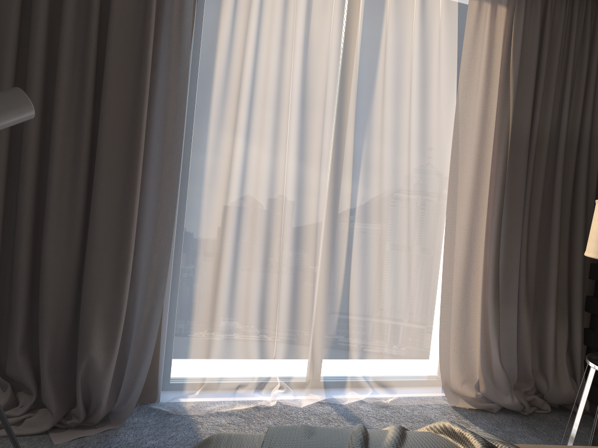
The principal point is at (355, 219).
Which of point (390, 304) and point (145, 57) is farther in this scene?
point (390, 304)

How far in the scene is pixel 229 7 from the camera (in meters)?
2.53

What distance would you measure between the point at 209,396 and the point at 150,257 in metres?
0.81

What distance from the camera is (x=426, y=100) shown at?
9.39ft

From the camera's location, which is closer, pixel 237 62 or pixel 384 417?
pixel 237 62

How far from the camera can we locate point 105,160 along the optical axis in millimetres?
2264

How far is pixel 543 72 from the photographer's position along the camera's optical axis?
3022 millimetres

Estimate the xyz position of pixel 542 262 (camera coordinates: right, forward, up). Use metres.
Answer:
(1.14, 3.12, -0.27)

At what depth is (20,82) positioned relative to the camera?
7.40 ft

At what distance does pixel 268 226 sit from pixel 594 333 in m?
2.01

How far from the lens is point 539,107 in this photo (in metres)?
3.02

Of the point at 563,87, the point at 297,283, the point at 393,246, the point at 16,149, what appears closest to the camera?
the point at 16,149

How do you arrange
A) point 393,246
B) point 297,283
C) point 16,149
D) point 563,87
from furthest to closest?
point 563,87, point 393,246, point 297,283, point 16,149

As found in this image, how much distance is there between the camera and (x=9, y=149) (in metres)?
2.22

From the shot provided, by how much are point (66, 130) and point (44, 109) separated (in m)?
0.14

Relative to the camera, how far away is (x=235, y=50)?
8.17 ft

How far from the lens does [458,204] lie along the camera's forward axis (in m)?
2.95

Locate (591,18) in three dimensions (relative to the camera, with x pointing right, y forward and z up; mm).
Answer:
(1432, 3117, 1215)

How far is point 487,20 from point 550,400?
2.23 m

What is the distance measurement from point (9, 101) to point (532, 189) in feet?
8.59

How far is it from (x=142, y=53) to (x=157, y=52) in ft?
0.40

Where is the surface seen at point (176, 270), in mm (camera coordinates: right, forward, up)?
(-884, 2531, -257)

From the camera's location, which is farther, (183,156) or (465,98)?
(465,98)
